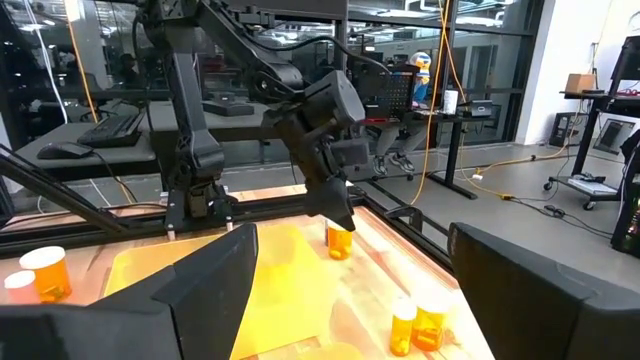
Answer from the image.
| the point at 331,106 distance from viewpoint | 46 cm |
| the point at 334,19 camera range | 344 cm |
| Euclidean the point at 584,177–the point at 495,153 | 130 cm |
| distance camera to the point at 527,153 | 467 cm |
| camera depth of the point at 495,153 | 469 cm |
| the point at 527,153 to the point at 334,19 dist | 333 cm |
